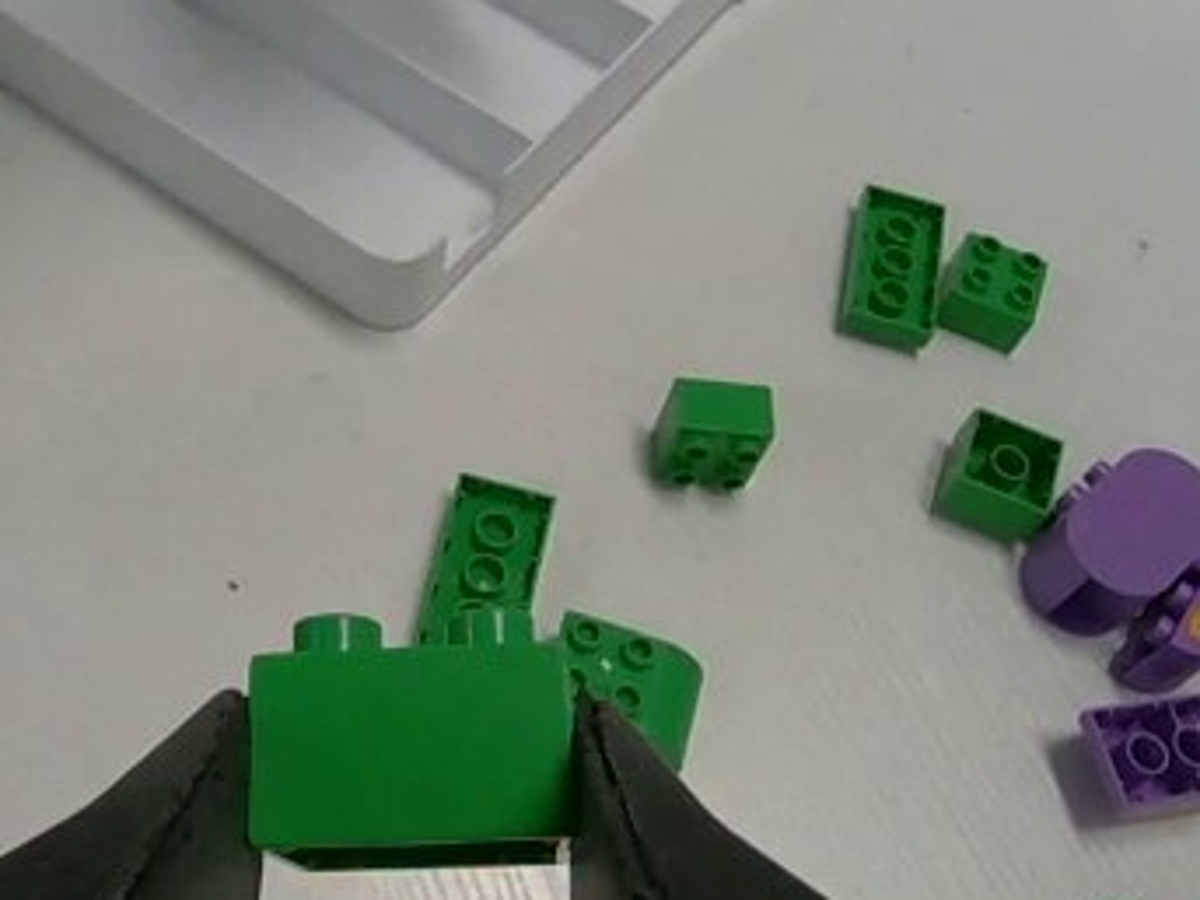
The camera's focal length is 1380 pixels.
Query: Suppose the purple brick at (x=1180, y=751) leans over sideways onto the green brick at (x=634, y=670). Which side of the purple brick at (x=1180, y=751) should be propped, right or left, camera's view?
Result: left
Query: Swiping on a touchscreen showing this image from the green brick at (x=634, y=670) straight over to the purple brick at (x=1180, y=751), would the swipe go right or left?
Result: right
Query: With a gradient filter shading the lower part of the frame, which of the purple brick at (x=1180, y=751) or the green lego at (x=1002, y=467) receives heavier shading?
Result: the purple brick
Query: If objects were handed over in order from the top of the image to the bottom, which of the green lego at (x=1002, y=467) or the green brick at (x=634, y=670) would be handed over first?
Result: the green lego
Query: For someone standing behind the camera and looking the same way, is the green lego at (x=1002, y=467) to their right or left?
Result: right
